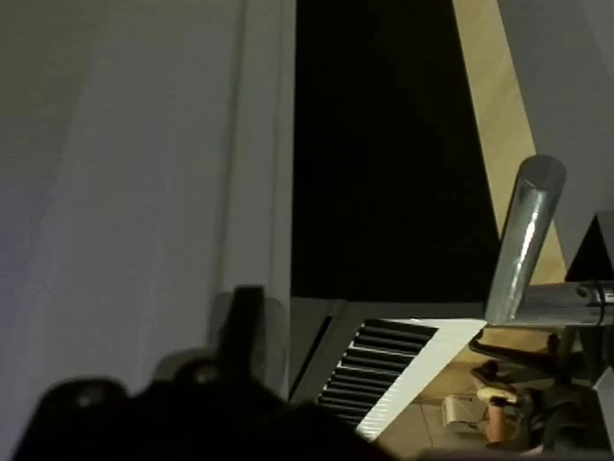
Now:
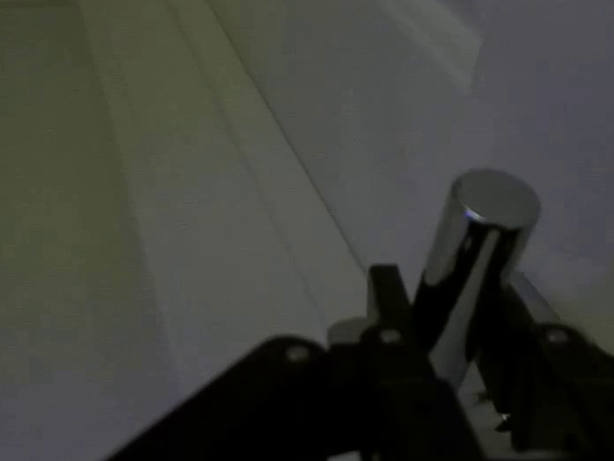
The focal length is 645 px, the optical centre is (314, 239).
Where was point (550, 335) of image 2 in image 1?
on the gripper
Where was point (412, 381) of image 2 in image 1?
on the gripper
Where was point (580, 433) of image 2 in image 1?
on the gripper
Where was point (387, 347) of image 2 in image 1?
on the gripper
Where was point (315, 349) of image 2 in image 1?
on the gripper
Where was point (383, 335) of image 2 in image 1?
on the gripper
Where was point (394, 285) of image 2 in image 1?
on the gripper
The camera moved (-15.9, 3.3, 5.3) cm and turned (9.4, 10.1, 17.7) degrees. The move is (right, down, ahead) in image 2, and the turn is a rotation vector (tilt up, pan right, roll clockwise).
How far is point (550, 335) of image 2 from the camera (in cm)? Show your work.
Match in image 1: it moves with the camera, so can't triangulate
Depth by eye ≈ 12.7 cm
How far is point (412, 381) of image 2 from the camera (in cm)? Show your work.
Match in image 1: it moves with the camera, so can't triangulate
Depth by eye ≈ 10.5 cm
